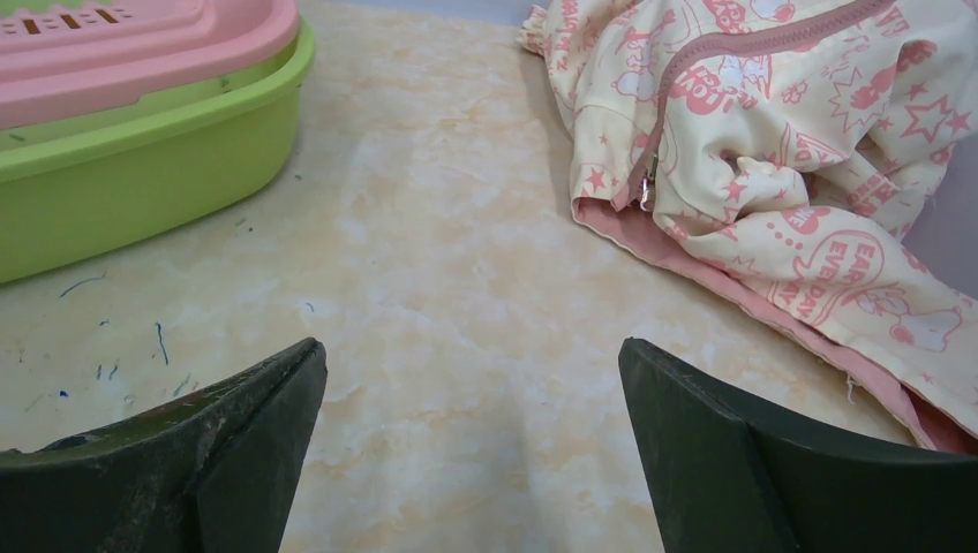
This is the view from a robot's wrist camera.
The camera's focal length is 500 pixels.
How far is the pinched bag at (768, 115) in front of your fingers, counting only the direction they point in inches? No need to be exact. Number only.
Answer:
6
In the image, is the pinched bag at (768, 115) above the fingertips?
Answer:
yes
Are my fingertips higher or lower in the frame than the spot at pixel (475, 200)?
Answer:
lower
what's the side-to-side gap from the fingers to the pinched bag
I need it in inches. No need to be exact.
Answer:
6 right
